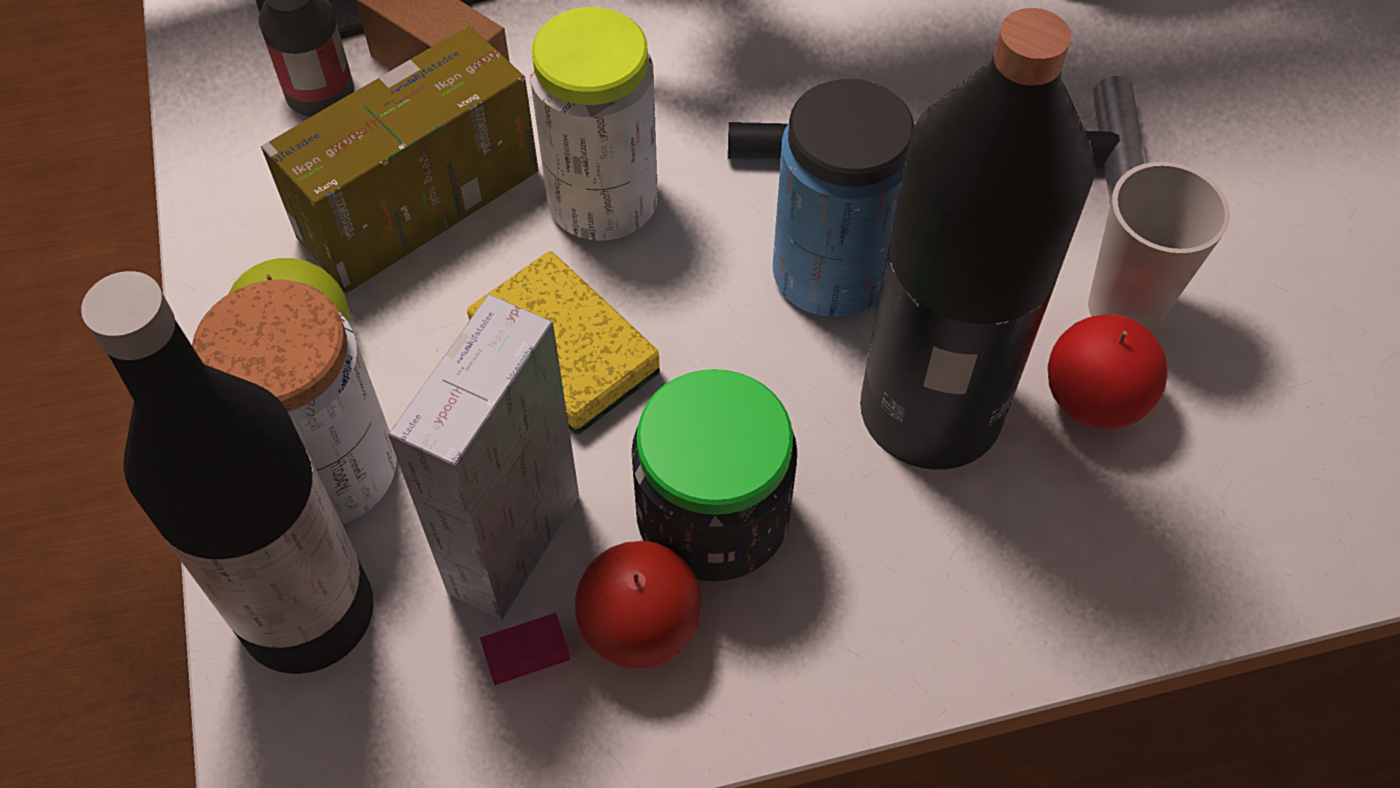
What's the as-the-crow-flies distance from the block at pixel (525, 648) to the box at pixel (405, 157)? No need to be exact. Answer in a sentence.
A string stretched from the block at pixel (525, 648) to the box at pixel (405, 157) would measure 31 cm.
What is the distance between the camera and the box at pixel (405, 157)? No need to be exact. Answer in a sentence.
Looking through the camera, the box at pixel (405, 157) is about 86 cm away.
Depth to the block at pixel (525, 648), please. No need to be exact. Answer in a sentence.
From the viewpoint of this photo, the block at pixel (525, 648) is 77 cm away.
